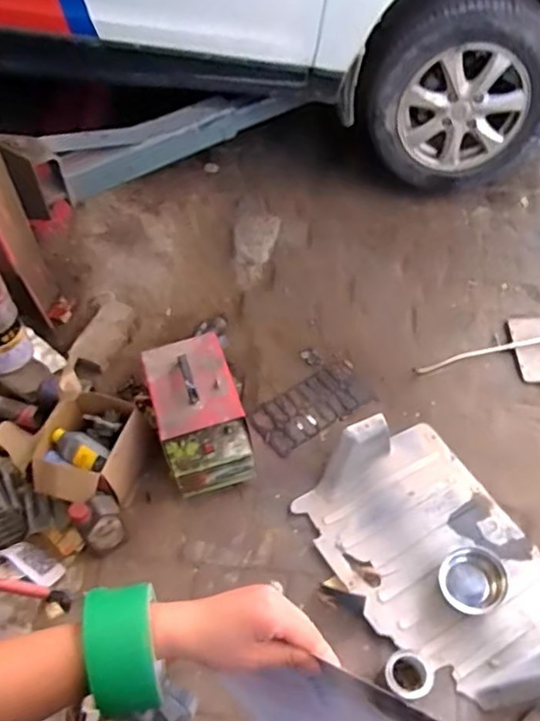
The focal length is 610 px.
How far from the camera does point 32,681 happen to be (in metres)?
0.419

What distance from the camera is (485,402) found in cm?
183.2

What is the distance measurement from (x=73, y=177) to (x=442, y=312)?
3.966 feet

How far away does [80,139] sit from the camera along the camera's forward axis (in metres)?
1.955

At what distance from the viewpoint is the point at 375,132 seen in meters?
2.184

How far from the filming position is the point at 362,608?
1.421 m

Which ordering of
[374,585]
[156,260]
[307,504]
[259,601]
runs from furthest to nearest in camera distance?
[156,260] > [307,504] > [374,585] > [259,601]

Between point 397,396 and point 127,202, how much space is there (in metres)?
1.268

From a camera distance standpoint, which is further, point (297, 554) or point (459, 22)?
point (459, 22)

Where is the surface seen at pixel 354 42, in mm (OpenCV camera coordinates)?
(243, -879, 1955)

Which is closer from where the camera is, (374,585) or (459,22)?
(374,585)

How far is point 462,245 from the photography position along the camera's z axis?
2213 millimetres

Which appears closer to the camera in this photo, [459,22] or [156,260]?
[459,22]

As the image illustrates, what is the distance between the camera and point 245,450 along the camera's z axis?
153.6cm

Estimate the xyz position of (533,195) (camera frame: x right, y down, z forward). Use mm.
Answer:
(958, -570, 2363)

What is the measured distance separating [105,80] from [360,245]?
963 millimetres

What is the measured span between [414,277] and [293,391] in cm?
63.0

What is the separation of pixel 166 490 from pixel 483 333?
1.106 m

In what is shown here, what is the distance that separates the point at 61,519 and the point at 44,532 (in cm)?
5.5

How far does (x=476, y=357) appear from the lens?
1.929 meters

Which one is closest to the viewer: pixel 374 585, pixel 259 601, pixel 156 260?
pixel 259 601

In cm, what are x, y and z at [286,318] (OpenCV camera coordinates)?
(5.4, -11.9, 204.8)

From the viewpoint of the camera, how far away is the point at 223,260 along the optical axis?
7.178 feet
